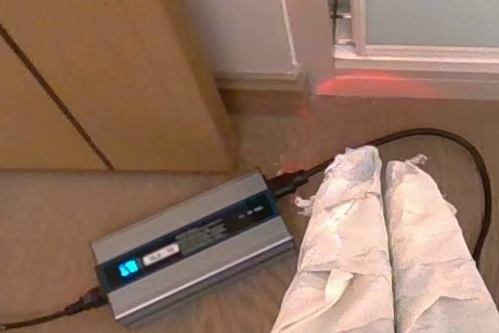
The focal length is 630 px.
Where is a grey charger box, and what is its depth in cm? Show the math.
Pixel: (201, 242)
Edges: (104, 289), (278, 211)
Size in pixels = sqrt((278 - 104)^2 + (289 - 211)^2) = 191 px
Real size ≈ 22.2 cm
Distance from the camera = focal length * real size / size in pixels = 630 * 22.2 / 191 = 73.2 cm
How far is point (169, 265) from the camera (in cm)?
73.6
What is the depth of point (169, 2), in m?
0.550
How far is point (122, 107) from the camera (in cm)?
69.0
